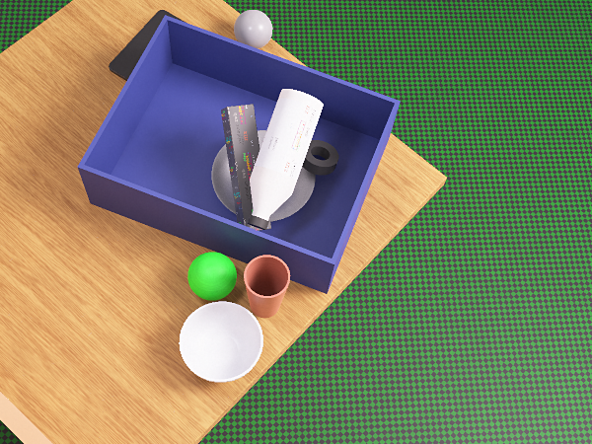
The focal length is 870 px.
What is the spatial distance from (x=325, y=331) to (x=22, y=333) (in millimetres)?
1135

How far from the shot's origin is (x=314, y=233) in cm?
138.0

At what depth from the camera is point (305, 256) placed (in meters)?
1.244

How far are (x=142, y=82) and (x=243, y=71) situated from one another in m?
0.166

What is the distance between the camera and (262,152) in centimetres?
128.0

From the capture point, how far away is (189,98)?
147.3 centimetres

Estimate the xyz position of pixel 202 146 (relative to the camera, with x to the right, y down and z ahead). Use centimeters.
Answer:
(-15.3, -12.4, 143.5)

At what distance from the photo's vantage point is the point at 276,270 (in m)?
1.265

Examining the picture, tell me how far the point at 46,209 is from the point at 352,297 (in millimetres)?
1142

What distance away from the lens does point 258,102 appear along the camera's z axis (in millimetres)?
1478

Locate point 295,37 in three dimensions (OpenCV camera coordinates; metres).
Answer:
(-0.001, -0.572, 2.709)

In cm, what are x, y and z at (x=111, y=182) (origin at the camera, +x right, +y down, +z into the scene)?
(-26.9, -5.8, 127.6)

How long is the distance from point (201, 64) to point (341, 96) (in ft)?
0.826

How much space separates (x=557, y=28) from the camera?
2791mm

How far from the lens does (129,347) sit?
1.287 metres

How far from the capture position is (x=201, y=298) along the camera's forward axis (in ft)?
4.350

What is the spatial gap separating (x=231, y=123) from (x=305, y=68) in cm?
15.9
